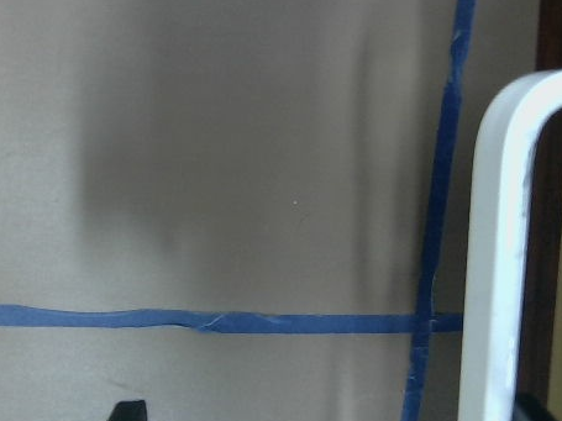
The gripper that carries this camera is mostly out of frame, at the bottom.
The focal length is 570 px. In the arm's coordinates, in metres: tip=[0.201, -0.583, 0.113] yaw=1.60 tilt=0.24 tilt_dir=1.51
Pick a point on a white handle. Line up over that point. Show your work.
White handle: pixel (515, 116)
Where the gripper would land: (243, 291)
Error right in the picture ~ 0.059 m
Error up in the picture ~ 0.080 m
Picture right, in the arm's axes = (cos(yaw), sin(yaw)) = (cos(1.60), sin(1.60)) = (-0.029, 1.000)
Picture up, in the arm's axes = (-sin(yaw), cos(yaw)) = (-1.000, -0.029)
Move = error right * picture right + error up * picture up = 0.059 * (-0.029, 1.000) + 0.080 * (-1.000, -0.029) = (-0.082, 0.057) m
Target = tip + move = (0.201, -0.583) + (-0.082, 0.057) = (0.119, -0.526) m
Length of the move = sqrt((-0.082)**2 + 0.057**2) = 0.100 m
Already lined up (within 0.02 m)? 0.100 >= 0.02, so no
